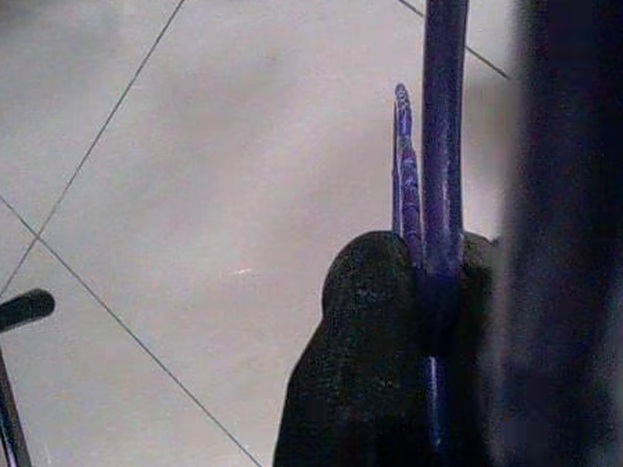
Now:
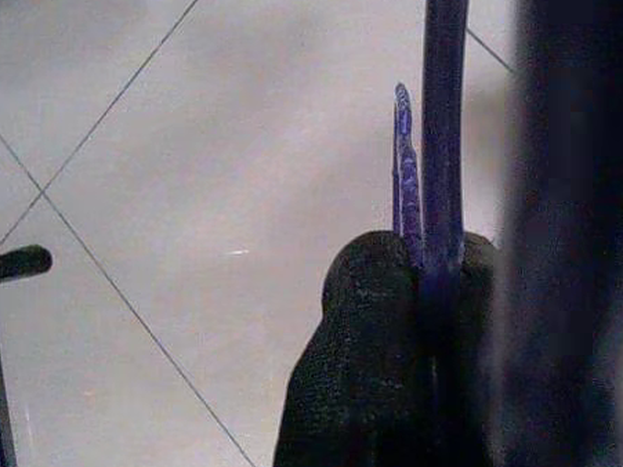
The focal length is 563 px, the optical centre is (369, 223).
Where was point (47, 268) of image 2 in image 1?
[50, 311]
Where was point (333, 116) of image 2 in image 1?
[315, 126]
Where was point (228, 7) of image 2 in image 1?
[199, 31]
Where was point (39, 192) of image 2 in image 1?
[34, 236]
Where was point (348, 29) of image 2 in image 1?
[319, 38]
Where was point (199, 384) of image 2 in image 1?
[214, 407]
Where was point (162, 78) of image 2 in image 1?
[142, 108]
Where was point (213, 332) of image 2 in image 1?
[221, 354]
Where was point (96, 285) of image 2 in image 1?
[100, 321]
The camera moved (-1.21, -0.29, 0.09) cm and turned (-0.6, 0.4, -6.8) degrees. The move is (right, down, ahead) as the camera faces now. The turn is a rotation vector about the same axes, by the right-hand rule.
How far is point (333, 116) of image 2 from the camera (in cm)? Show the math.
Same point in image 1: (315, 126)
Lens distortion: small
With the camera's turn undone = (315, 126) rotated by (0.6, -0.4, 6.8) degrees = (323, 114)
Disparity in x = 323 - 333 = -10 px
Pixels from centre = 323 - 369 = -46 px
Depth = (focal length · move right - pixels from centre · move ahead) / disparity = (563 · (-1.21) - (-46) · 0.09) / (-10) = (-681.23 - (-4.14)) / (-10) = -677.09 / (-10) = 67.7 cm
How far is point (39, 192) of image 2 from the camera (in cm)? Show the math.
Same point in image 1: (34, 236)
Lens distortion: small
With the camera's turn undone = (34, 236) rotated by (0.6, -0.4, 6.8) degrees = (30, 190)
Disparity in x = 30 - 39 = -9 px, too small to triangulate
Estimated depth ≈ 82.8 cm
